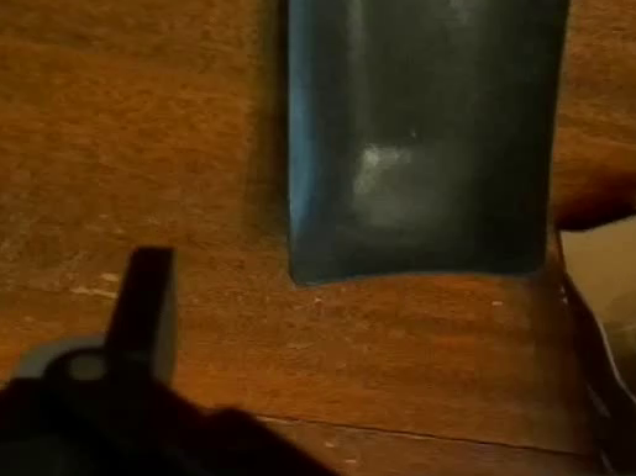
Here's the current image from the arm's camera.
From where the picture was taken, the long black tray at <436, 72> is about 13.0 inches away.
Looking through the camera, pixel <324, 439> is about 17.3 inches away.
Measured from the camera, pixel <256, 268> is 15.1 inches away.
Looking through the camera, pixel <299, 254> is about 13.6 inches away.
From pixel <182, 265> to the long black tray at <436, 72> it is 5.2 inches.
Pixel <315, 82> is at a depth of 12.7 inches.
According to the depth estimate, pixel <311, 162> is 13.2 inches from the camera.
